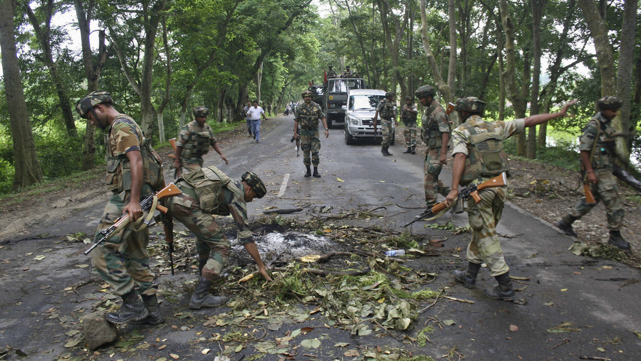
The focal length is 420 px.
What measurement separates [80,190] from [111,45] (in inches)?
506

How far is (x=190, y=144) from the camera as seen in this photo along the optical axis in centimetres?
651

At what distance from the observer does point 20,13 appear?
16562 mm

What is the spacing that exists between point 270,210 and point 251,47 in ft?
67.8

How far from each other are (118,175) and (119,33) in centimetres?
1871

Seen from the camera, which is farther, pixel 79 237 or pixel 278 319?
pixel 79 237

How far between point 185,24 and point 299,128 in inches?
475

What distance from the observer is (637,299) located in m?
3.93

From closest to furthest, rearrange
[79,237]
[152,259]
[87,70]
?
[152,259]
[79,237]
[87,70]

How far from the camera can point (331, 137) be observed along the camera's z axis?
1947 centimetres

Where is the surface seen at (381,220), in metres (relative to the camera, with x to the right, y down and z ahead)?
(0.98, 0.64, 6.71)

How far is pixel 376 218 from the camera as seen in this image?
684 cm

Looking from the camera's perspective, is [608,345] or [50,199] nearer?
[608,345]

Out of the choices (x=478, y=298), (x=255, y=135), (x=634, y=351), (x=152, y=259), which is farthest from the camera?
(x=255, y=135)

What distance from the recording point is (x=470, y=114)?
4.29 metres

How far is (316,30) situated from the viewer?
48.7 m

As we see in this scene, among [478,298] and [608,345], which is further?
[478,298]

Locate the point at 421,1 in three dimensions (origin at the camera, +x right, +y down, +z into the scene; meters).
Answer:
(3.53, -6.25, 14.58)

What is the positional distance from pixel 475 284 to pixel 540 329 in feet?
2.94

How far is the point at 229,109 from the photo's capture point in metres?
33.9

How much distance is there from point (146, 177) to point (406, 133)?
11846 millimetres

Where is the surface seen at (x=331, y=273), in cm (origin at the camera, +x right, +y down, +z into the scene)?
(12, 101, 453)

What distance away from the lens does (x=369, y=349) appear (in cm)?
320
